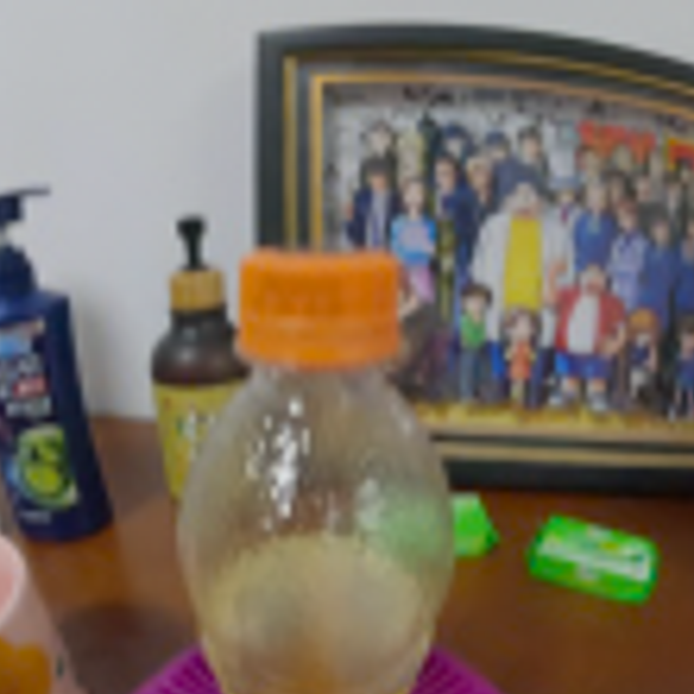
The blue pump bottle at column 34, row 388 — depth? The distance between the lens and the blue pump bottle at column 34, row 388 is 12.1 inches.
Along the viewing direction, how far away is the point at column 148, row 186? From the lens, the point at column 148, row 186 is about 18.9 inches away.
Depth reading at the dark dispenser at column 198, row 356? From the lens, the dark dispenser at column 198, row 356 is about 13.5 inches away.
